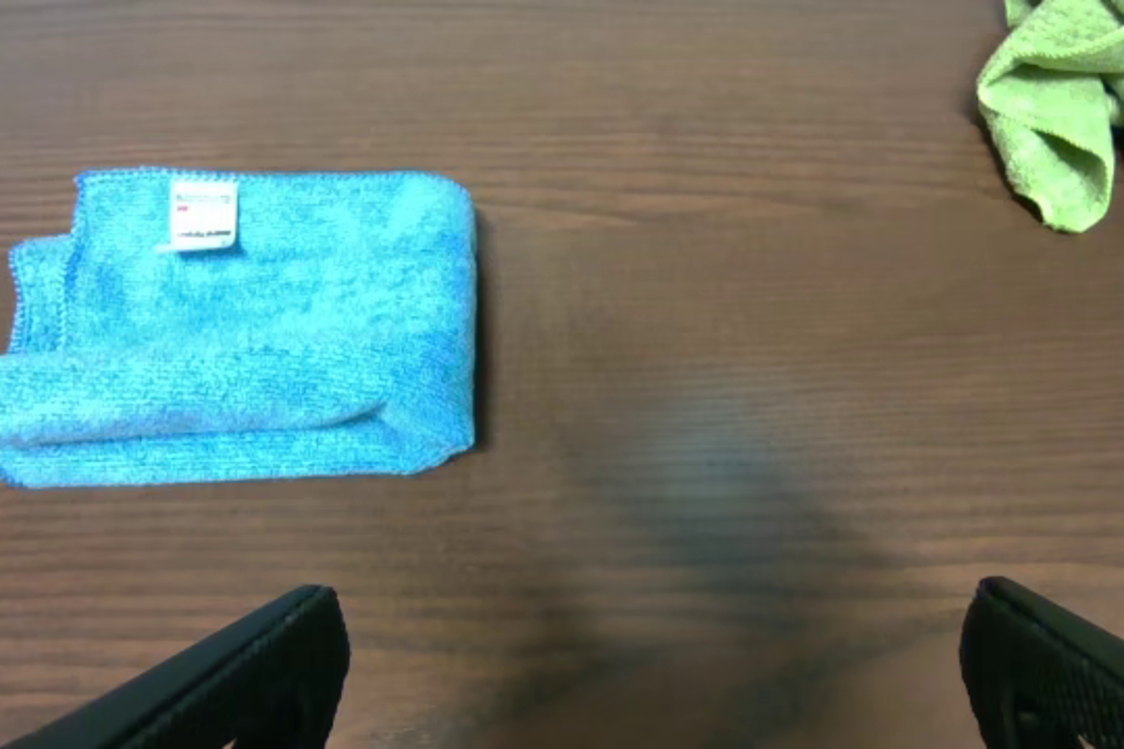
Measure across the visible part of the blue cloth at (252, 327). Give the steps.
True size ≈ 16.1 cm
Edges: (15, 327), (473, 327)
Size in the image = 473 − 15 = 458 px
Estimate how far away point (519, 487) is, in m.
0.226
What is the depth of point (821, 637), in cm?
19.8
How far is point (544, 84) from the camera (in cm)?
37.0
